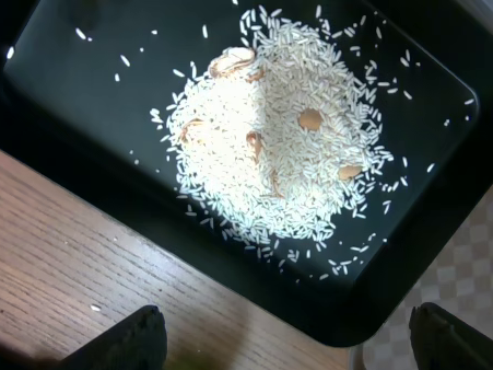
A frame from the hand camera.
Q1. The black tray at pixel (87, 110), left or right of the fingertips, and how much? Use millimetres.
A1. Left: 115 millimetres.

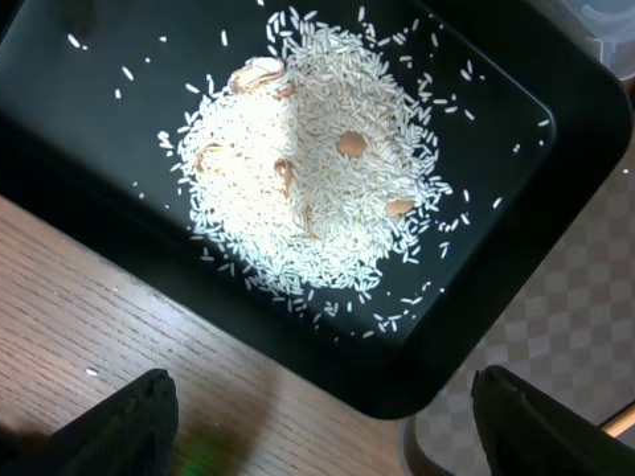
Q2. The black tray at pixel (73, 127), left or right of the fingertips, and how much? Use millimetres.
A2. Left: 119 millimetres.

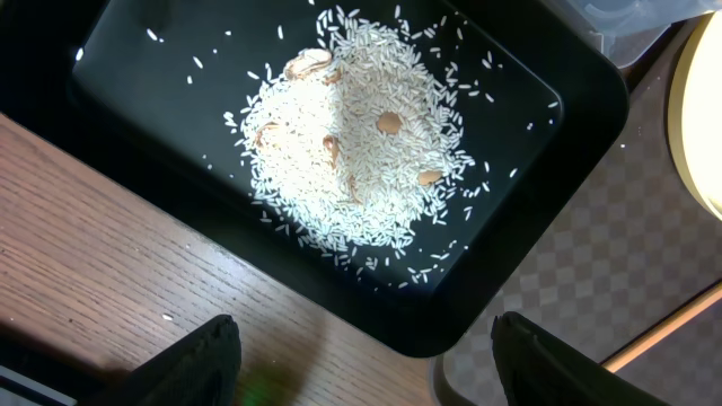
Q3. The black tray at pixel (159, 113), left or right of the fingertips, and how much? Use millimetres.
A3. Left: 115 millimetres.

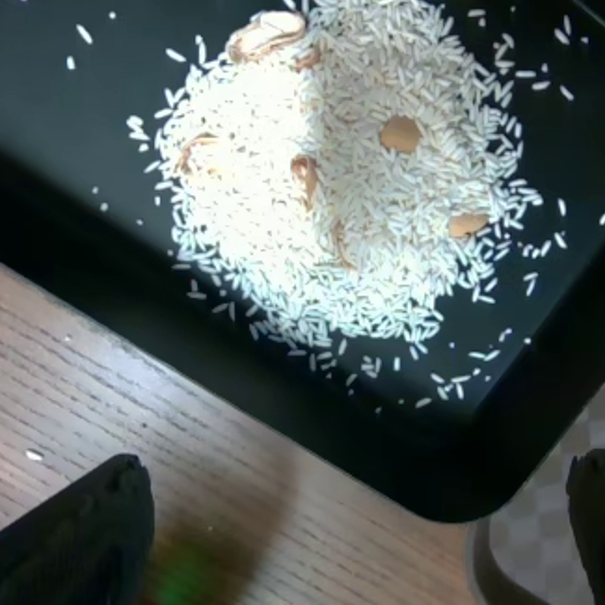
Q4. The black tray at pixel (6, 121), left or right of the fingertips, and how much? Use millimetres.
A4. Left: 120 millimetres.

